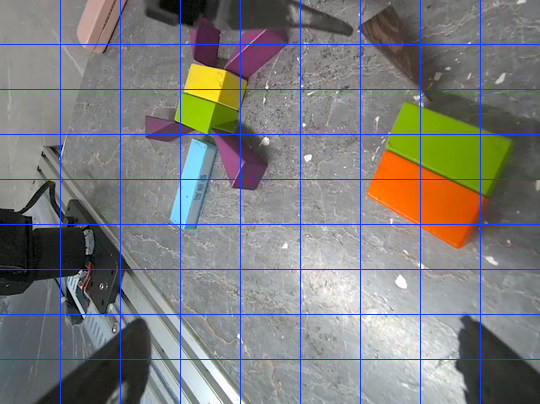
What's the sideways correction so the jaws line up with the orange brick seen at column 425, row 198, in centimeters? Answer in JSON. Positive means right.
{"right_cm": 6.4}
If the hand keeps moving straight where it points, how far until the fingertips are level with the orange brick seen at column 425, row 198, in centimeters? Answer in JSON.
{"answer_cm": 8.5}
